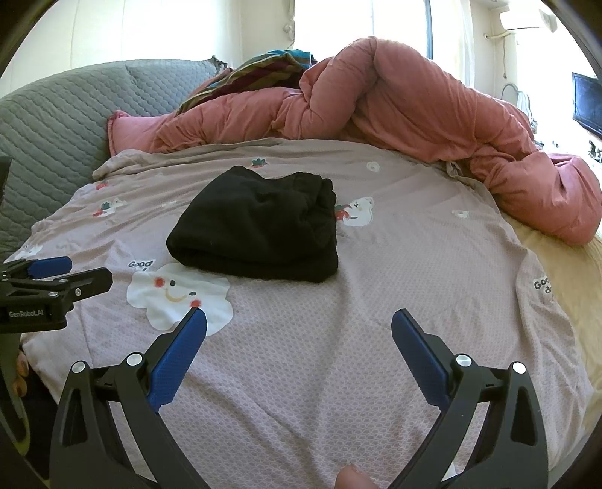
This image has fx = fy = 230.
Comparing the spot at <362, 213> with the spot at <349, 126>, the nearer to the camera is the spot at <362, 213>.
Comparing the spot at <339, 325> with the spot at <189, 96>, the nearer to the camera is the spot at <339, 325>.
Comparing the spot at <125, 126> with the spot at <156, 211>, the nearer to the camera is the spot at <156, 211>.
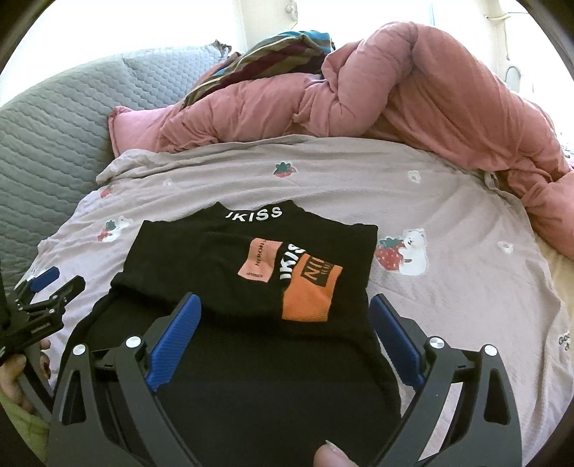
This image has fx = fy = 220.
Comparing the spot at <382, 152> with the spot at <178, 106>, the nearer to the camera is the spot at <382, 152>.
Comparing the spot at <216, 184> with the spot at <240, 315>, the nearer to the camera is the spot at <240, 315>.
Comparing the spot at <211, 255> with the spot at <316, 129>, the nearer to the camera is the spot at <211, 255>.
